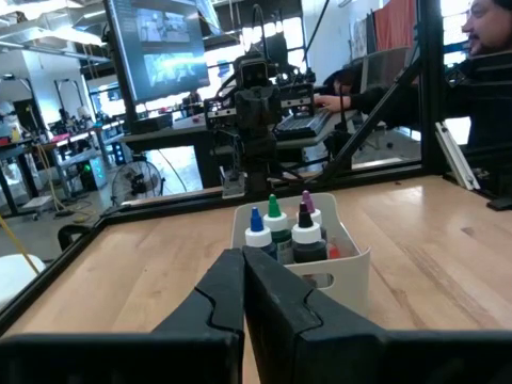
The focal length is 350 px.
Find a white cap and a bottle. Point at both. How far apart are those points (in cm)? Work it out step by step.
White cap: pixel (304, 235), depth: about 37.1 cm
Bottle: pixel (275, 222), depth: about 37.7 cm
Gap in the image plane: about 3.3 cm
Depth gap = 37.7 - 37.1 = 0.6 cm
Distance = sqrt(gap in the image plane^2 + depth gap^2) = sqrt(3.3^2 + 0.6^2) = 3.4 cm
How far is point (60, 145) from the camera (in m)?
4.400
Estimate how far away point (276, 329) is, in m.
0.072
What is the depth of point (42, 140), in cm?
421.6
